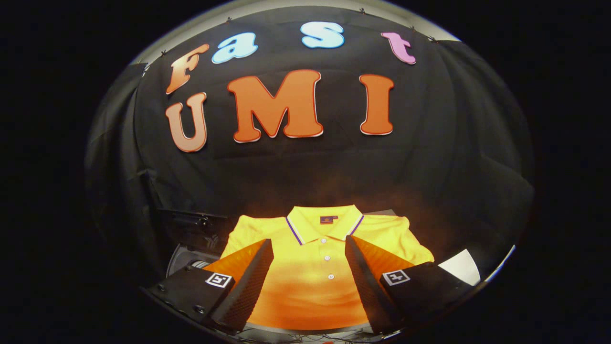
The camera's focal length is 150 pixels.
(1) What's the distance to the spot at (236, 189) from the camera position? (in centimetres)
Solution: About 70.7 cm from the camera.
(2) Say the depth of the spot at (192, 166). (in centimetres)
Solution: 64.6 cm, roughly.
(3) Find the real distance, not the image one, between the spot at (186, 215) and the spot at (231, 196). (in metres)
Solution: My estimate is 0.447 m.
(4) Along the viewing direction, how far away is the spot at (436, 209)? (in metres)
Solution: About 0.860 m.
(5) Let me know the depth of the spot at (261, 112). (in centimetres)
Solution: Close to 56.5 cm.
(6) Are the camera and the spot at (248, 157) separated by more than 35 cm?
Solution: Yes
